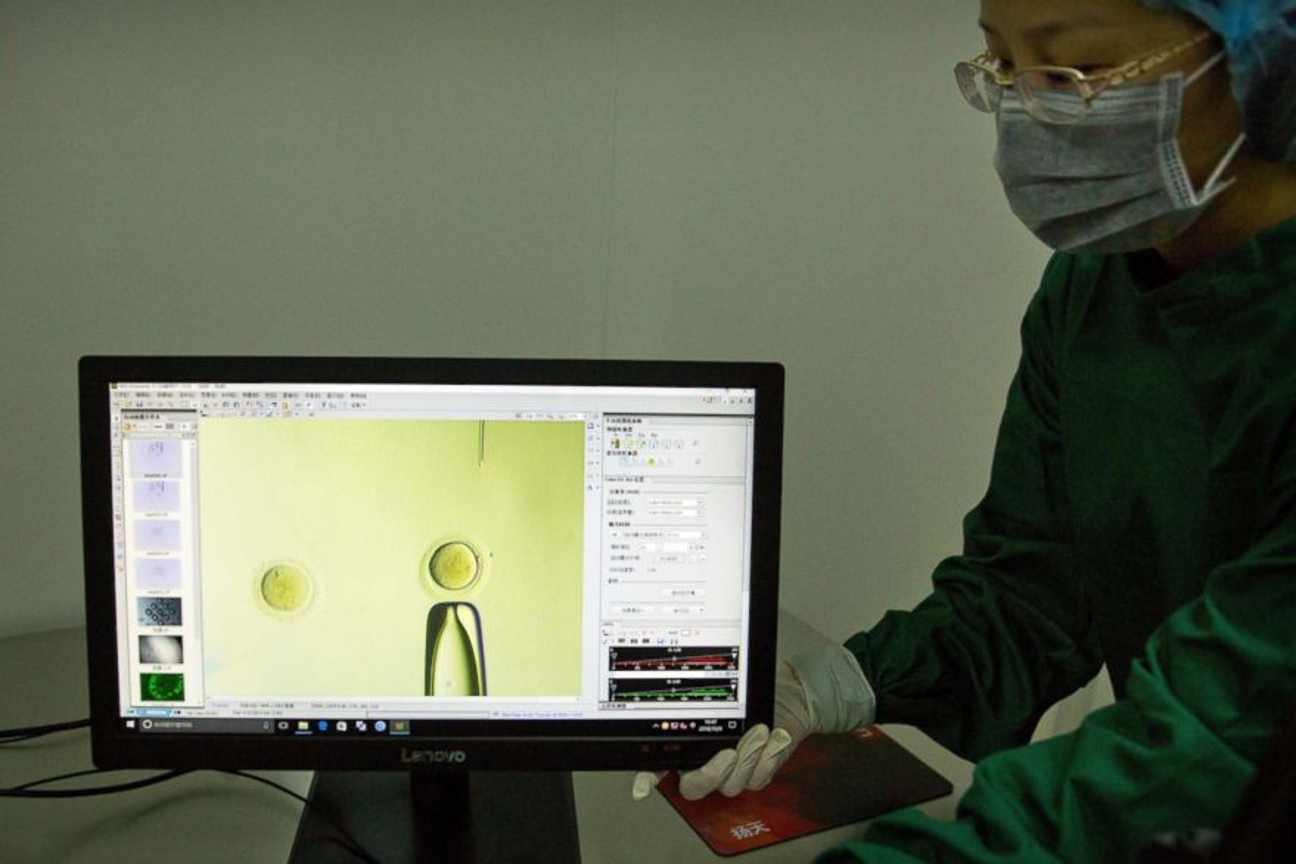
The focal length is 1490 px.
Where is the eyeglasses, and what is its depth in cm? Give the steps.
Position in the image: (1053, 81)
Endpoints: (962, 93), (1209, 37)
Size in the image = √((1209 − 962)² + (93 − 37)²) = 253 px
True size ≈ 15.7 cm
Distance from the camera = focal length × true size / size in the image = 1490 × 15.7 / 253 = 92.5 cm
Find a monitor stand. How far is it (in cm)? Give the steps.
Position in the image: (438, 842)
Endpoints: (291, 848), (577, 839)
Size in the image = √((577 − 291)² + (848 − 839)²) = 286 px
True size ≈ 20.2 cm
Distance from the camera = focal length × true size / size in the image = 1490 × 20.2 / 286 = 105.2 cm
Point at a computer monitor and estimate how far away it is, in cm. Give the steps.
Position in the image: (426, 593)
Endpoints: (90, 587), (774, 593)
Size in the image = √((774 − 90)² + (593 − 587)²) = 684 px
True size ≈ 46.5 cm
Distance from the camera = focal length × true size / size in the image = 1490 × 46.5 / 684 = 101.3 cm
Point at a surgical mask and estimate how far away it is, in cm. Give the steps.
Position in the image: (1106, 168)
Endpoints: (1003, 180), (1239, 148)
Size in the image = √((1239 − 1003)² + (180 − 148)²) = 238 px
True size ≈ 14.9 cm
Distance from the camera = focal length × true size / size in the image = 1490 × 14.9 / 238 = 93.3 cm
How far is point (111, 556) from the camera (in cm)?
99.3
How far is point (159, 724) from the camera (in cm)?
101.4
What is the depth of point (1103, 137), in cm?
91.6
